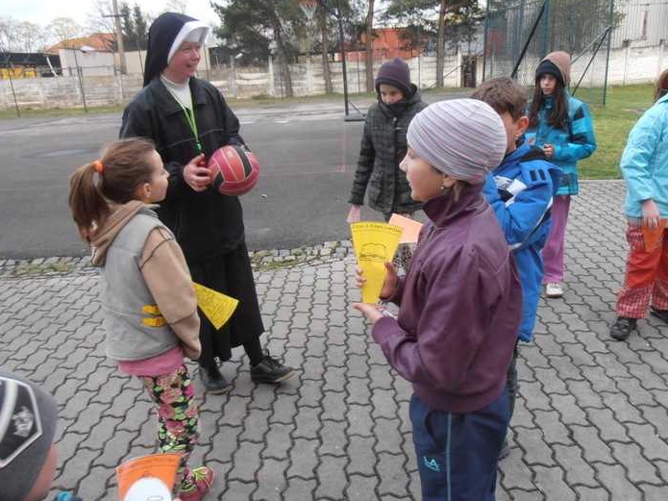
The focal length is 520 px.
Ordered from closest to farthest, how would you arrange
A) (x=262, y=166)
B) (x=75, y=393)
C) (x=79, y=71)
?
(x=75, y=393)
(x=262, y=166)
(x=79, y=71)

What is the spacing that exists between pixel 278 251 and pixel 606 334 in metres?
3.45

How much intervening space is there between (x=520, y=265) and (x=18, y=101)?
39908 mm

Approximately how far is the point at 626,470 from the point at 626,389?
28.7 inches

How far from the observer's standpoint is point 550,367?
337cm

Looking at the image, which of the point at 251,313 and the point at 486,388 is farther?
the point at 251,313

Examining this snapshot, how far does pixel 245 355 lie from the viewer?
12.2 feet

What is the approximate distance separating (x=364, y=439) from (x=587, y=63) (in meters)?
16.3

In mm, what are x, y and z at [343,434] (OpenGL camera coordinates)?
(54, -1018, -2888)

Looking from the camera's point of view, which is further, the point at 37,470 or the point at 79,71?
the point at 79,71

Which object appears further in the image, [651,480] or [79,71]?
[79,71]

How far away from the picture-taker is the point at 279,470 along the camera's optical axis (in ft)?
8.72

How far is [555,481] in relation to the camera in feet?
8.08

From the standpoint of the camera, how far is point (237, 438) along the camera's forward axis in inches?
114

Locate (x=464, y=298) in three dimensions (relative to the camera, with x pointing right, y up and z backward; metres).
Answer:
(0.36, -0.13, -1.42)

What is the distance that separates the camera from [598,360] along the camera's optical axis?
11.2 ft

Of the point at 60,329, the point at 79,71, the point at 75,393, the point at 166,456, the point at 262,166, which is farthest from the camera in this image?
the point at 79,71

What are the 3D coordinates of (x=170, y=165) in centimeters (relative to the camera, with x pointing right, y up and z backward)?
(-85, 44, -270)

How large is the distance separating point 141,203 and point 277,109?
81.6ft

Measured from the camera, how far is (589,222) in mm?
6175

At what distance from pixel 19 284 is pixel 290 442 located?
3.95m

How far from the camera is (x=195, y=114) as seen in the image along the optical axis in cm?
281

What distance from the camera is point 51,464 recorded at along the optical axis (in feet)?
3.68
